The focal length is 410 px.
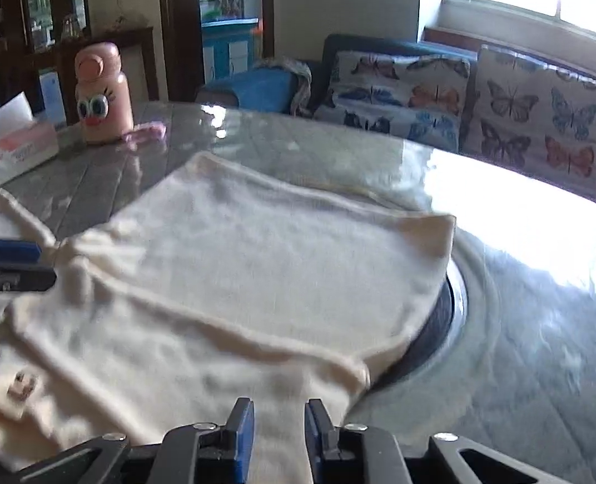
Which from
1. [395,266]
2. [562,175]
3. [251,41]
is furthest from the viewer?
[251,41]

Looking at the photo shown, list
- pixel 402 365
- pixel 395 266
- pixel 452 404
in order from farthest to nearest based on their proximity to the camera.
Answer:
pixel 395 266
pixel 402 365
pixel 452 404

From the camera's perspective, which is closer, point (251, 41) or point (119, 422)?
point (119, 422)

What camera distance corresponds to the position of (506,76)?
1466 millimetres

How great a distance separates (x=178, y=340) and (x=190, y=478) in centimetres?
18.2

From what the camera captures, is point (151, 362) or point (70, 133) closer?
point (151, 362)

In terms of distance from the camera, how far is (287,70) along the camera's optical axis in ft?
5.649

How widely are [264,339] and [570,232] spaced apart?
0.364 meters

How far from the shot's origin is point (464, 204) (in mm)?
417

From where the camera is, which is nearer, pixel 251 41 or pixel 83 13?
pixel 83 13

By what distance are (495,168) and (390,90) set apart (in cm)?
129.1

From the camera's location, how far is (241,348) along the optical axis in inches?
9.14

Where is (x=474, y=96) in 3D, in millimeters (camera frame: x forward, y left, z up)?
(1569, -743, 639)

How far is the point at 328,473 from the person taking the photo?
0.086m

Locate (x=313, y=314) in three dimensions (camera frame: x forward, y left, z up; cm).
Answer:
(26.9, -1.0, -4.8)

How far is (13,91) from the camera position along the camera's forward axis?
3.370 meters

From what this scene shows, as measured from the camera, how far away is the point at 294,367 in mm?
207

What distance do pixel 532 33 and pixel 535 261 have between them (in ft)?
7.642

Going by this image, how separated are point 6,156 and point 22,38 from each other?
14.297 ft

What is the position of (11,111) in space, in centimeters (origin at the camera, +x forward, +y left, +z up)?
(49.5, 42.3, 21.9)

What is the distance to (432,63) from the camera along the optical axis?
1608 millimetres

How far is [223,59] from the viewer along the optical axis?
3.294 metres

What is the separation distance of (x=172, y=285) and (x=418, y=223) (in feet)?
0.713
